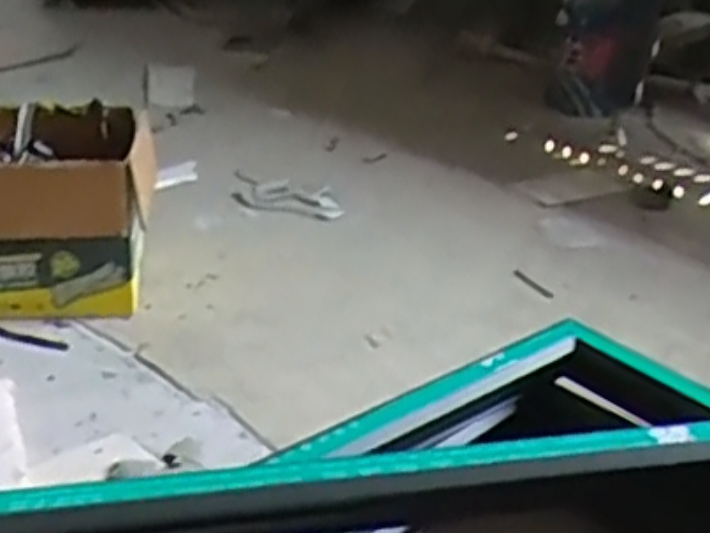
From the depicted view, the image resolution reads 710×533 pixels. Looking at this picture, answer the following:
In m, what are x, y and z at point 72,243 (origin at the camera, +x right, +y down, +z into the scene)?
(-0.393, -0.032, 1.406)

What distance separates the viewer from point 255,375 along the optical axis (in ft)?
4.517

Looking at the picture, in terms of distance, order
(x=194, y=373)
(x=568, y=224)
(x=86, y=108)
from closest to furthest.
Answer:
(x=194, y=373) → (x=86, y=108) → (x=568, y=224)

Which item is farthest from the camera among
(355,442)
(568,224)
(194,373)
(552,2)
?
(552,2)

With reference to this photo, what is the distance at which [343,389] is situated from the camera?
1390mm

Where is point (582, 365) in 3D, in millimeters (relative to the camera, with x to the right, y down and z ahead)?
(249, 108, 1124)

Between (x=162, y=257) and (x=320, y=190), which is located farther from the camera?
(x=320, y=190)

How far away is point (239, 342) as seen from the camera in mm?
1436

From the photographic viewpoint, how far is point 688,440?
83.2 cm

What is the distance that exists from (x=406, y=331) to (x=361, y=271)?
12.4 centimetres

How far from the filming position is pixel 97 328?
1453mm

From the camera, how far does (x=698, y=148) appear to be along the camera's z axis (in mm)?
2336

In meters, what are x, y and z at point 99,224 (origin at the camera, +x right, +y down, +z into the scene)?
(-0.353, -0.058, 1.393)

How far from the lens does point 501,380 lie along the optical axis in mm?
1053

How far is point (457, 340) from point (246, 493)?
33.12 inches

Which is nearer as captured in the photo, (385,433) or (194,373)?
(385,433)

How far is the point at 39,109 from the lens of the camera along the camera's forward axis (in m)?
1.509

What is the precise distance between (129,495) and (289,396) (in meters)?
0.628

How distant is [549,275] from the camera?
1724mm

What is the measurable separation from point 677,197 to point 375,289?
0.798 meters

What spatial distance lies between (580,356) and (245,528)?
0.484 m

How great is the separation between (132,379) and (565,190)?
101.8 cm

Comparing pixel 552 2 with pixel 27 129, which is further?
pixel 552 2
